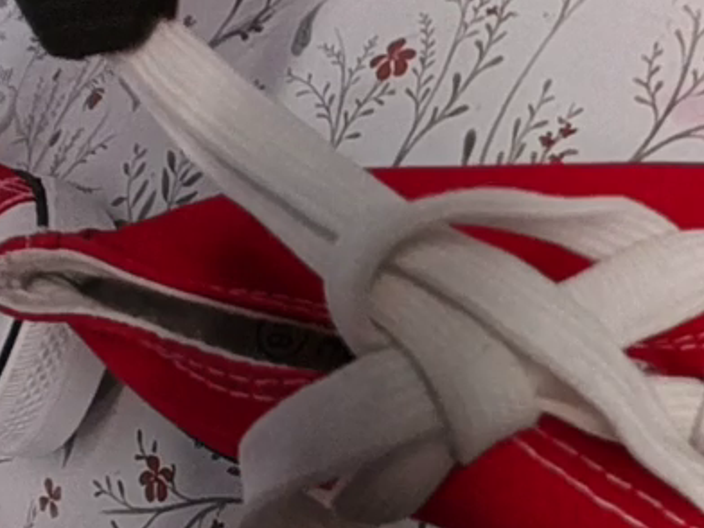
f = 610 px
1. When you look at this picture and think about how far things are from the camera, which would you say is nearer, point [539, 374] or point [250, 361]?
point [539, 374]
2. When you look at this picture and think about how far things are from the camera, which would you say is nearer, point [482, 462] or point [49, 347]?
point [482, 462]
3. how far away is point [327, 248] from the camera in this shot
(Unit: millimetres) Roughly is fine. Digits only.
67
